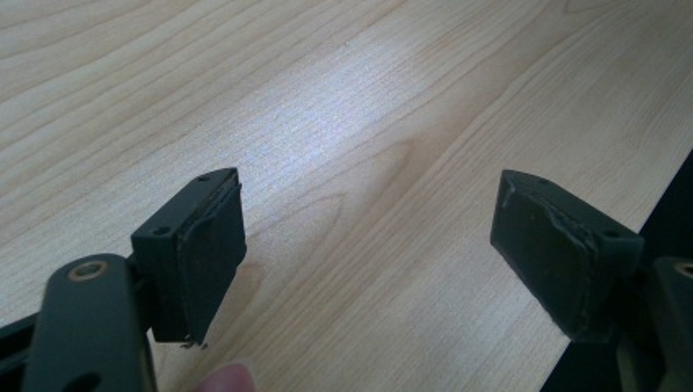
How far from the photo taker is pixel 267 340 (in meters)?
0.114

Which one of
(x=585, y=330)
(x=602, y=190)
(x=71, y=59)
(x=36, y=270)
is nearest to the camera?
(x=585, y=330)

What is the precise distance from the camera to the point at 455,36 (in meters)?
0.178

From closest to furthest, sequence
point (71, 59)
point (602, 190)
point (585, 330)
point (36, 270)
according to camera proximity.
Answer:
point (585, 330), point (36, 270), point (71, 59), point (602, 190)

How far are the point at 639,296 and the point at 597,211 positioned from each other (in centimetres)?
2.0

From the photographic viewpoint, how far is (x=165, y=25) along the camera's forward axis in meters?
0.143

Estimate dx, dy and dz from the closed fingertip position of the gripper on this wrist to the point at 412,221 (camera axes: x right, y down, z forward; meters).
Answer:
(0.021, 0.014, 0.031)

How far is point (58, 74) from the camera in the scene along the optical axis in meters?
0.127

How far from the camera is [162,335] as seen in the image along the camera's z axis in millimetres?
72

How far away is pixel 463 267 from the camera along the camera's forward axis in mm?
137

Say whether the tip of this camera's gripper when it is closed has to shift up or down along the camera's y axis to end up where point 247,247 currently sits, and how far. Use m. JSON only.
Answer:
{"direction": "down", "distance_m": 0.022}

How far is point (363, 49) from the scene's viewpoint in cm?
16.2

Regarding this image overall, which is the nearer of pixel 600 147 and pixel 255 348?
pixel 255 348

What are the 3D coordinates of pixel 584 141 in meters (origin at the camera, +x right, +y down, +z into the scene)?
(0.117, -0.027, 0.173)

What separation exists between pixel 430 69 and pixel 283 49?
68 mm

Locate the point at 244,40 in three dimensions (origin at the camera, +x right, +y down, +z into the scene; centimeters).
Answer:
(-4.3, -6.6, 14.9)

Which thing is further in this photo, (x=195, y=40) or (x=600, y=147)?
(x=600, y=147)

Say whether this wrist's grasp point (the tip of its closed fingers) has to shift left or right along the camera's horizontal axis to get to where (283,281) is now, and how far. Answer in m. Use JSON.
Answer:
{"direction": "left", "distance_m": 0.026}

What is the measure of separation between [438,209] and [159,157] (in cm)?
10.7

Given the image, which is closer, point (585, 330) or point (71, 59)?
point (585, 330)

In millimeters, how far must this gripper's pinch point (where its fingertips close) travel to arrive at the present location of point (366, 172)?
34

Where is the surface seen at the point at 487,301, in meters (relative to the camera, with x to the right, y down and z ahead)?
(0.054, 0.040, 0.134)

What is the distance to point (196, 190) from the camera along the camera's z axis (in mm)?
85

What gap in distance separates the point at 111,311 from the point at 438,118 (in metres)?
0.139

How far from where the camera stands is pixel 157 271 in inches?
2.71

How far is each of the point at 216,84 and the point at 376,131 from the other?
0.219ft

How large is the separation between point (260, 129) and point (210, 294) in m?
0.074
